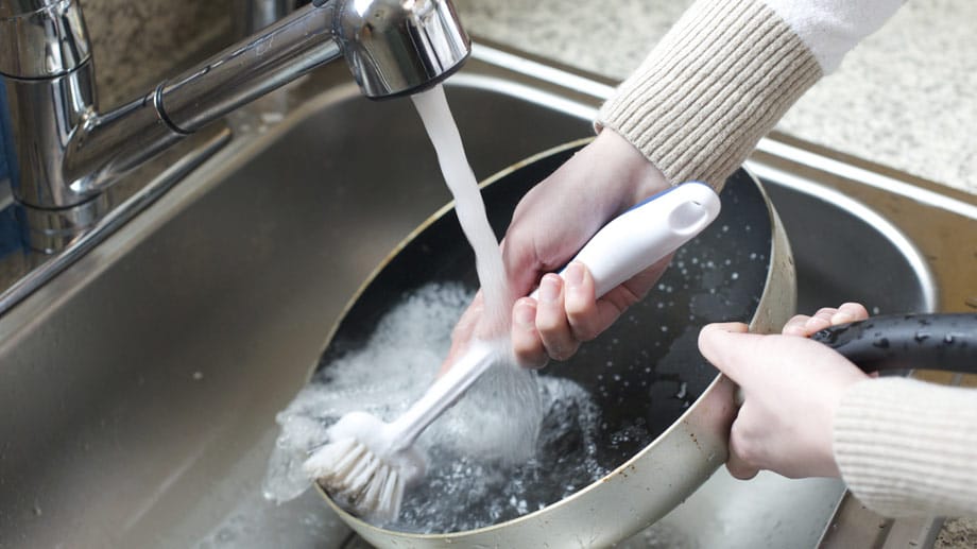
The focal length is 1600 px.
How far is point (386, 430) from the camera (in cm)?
86.5
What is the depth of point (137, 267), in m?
0.960
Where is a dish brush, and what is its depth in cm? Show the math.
Location: (389, 446)
Endpoints: (331, 494), (704, 185)
Apparent size = √((704 − 331)² + (494 − 185)²) = 484 px
Physical size ≈ 25.5 cm
Distance from the camera = focal length × physical size / apparent size = 1600 × 25.5 / 484 = 84.3 cm
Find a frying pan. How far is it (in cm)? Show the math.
Location: (633, 357)
Endpoints: (314, 373), (973, 320)
Apparent size = √((973 − 314)² + (373 − 320)²) = 661 px
Physical size ≈ 36.1 cm
Distance from the camera = focal length × physical size / apparent size = 1600 × 36.1 / 661 = 87.4 cm
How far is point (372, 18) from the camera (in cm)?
73.1
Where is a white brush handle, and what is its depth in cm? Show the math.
Location: (606, 271)
Endpoints: (396, 430), (708, 188)
Apparent size = √((708 − 396)² + (430 − 188)²) = 395 px
Physical size ≈ 19.6 cm
Distance from the camera = focal length × physical size / apparent size = 1600 × 19.6 / 395 = 79.4 cm
